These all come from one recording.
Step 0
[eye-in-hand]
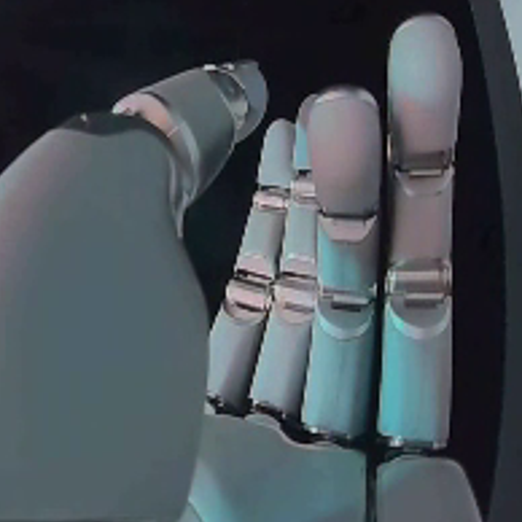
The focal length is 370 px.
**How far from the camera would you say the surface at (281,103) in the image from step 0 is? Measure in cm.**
73

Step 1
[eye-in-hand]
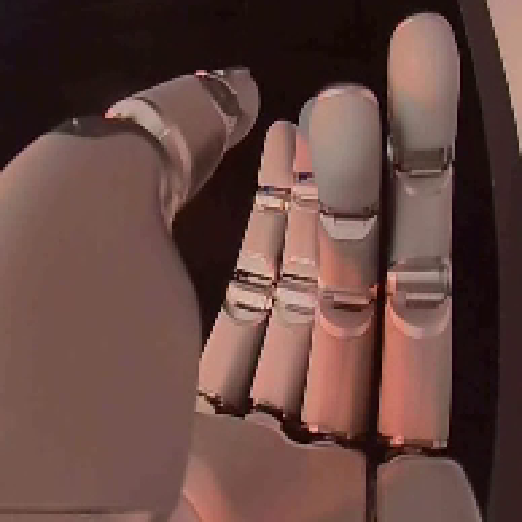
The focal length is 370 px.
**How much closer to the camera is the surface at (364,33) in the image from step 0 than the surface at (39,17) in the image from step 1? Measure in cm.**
12

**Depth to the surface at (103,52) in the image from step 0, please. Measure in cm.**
78

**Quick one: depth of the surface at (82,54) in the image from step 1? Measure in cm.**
82

